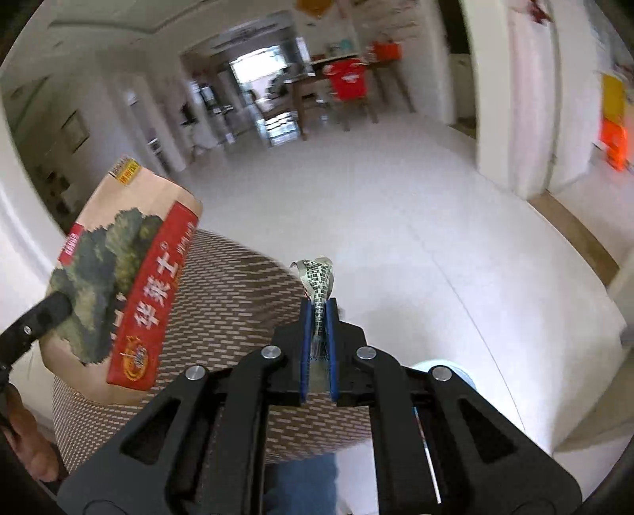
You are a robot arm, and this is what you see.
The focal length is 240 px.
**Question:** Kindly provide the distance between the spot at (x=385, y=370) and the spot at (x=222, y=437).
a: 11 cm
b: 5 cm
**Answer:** b

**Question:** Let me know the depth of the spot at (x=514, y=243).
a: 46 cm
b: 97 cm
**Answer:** b

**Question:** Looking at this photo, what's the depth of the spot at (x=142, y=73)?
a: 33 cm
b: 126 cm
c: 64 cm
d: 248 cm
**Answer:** d

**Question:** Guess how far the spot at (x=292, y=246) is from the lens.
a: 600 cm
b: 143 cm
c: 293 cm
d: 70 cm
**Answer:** b

